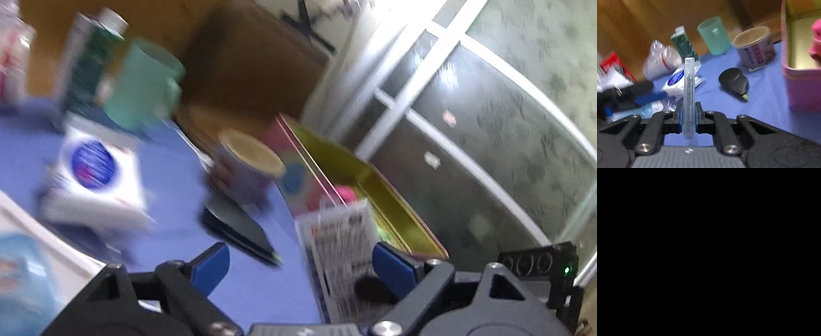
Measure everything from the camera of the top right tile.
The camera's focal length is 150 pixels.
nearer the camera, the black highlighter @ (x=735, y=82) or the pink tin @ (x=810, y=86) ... pink tin
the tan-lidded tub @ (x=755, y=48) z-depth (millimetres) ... 258
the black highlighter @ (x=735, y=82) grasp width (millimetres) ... 45
